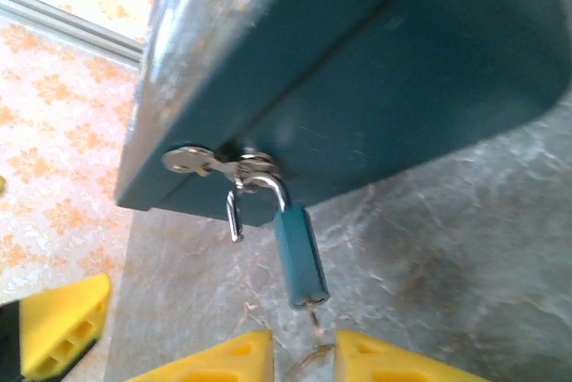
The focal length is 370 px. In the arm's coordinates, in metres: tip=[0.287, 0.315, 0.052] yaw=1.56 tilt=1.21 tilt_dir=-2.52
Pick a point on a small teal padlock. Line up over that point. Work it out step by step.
Small teal padlock: at (301, 254)
Where the gripper would land: (403, 349)
Error right in the image ≈ 0.008 m, ignoring height (the point only appears left of the landing spot because of the viewpoint)
Error up in the image ≈ 0.021 m
Image right, in the arm's axes = (cos(yaw), sin(yaw)) = (cos(1.56), sin(1.56)) = (0.011, 1.000)
Image up, in the arm's axes = (-sin(yaw), cos(yaw)) = (-1.000, 0.011)
Move = error right × image right + error up × image up = 0.008 × (0.011, 1.000) + 0.021 × (-1.000, 0.011) = (-0.021, 0.008) m
Goal = tip + move = (0.287, 0.315) + (-0.021, 0.008) = (0.266, 0.323) m
Distance to move = √((-0.021)² + 0.008²) = 0.022 m
Lined up already (within 0.02 m)? 0.022 ≥ 0.02, so no
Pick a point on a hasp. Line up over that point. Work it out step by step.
Hasp: at (202, 161)
Where the gripper would land: (403, 349)
Error right in the image ≈ -0.016 m
Error up in the image ≈ 0.053 m
Image right, in the arm's axes = (cos(yaw), sin(yaw)) = (cos(1.56), sin(1.56)) = (0.011, 1.000)
Image up, in the arm's axes = (-sin(yaw), cos(yaw)) = (-1.000, 0.011)
Move = error right × image right + error up × image up = -0.016 × (0.011, 1.000) + 0.053 × (-1.000, 0.011) = (-0.053, -0.015) m
Goal = tip + move = (0.287, 0.315) + (-0.053, -0.015) = (0.234, 0.300) m
Distance to move = √((-0.053)² + (-0.015)²) = 0.055 m
Lined up already (within 0.02 m)? 0.055 ≥ 0.02, so no
